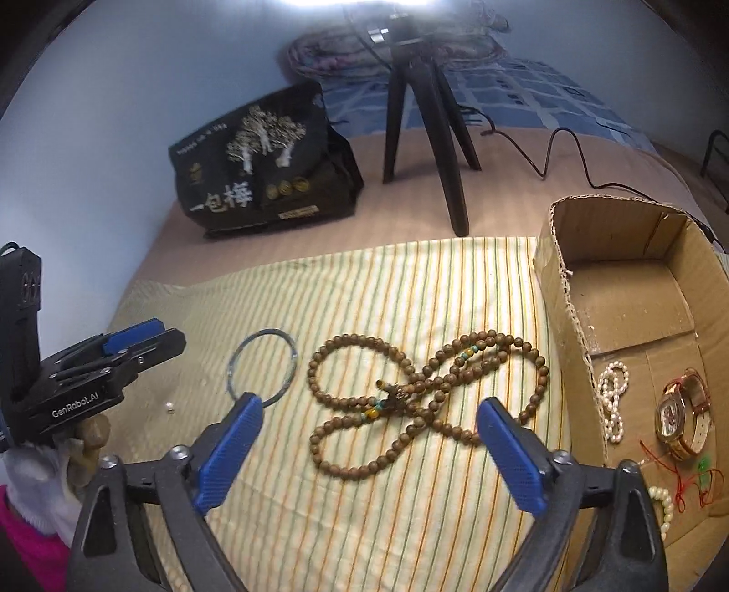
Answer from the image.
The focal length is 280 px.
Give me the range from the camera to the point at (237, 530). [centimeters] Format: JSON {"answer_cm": 14.8}
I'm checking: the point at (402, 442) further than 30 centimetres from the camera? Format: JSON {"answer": false}
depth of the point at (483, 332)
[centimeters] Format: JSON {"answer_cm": 17.4}
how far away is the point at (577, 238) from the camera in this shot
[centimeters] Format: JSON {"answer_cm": 15.7}
